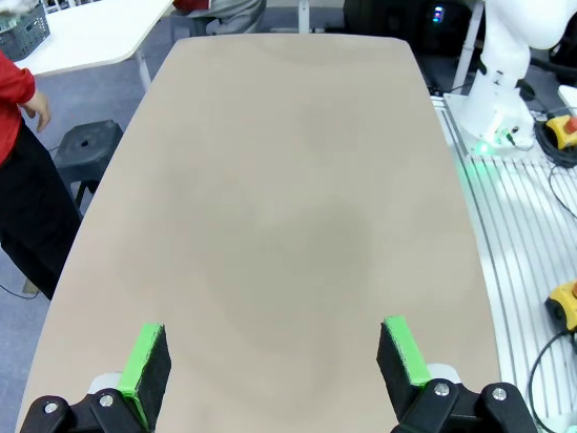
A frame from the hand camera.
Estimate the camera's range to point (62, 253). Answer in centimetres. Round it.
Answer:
102
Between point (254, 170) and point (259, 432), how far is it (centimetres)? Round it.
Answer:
39
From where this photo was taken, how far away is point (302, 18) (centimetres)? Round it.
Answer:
160
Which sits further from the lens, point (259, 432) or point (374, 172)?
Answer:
point (374, 172)
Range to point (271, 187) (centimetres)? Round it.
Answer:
58
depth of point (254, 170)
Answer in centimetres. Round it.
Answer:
60
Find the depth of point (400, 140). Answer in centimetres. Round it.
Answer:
65
